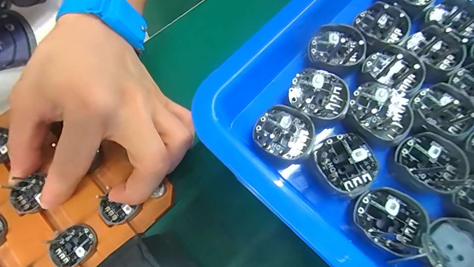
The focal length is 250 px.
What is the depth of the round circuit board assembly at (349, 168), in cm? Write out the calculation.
Opposite edges: (328, 137), (366, 190)
Real span ~ 2.9 cm
Span in pixels = sqrt((366 - 328)**2 + (190 - 137)**2) = 65 px
Depth = focal length * real span / span in pixels = 250 * 2.9 / 65 = 11.2 cm
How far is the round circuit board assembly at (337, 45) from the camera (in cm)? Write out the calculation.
Opposite edges: (308, 45), (366, 45)
Real span ~ 3.0 cm
Span in pixels = 366 - 308 = 58 px
Depth = focal length * real span / span in pixels = 250 * 3.0 / 58 = 12.9 cm
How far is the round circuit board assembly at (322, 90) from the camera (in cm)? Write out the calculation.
Opposite edges: (288, 93), (349, 93)
Real span ~ 3.0 cm
Span in pixels = 349 - 288 = 61 px
Depth = focal length * real span / span in pixels = 250 * 3.0 / 61 = 12.3 cm
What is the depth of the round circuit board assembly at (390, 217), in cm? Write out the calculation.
Opposite edges: (356, 202), (422, 235)
Real span ~ 3.1 cm
Span in pixels = sqrt((422 - 356)**2 + (235 - 202)**2) = 74 px
Depth = focal length * real span / span in pixels = 250 * 3.1 / 74 = 10.5 cm
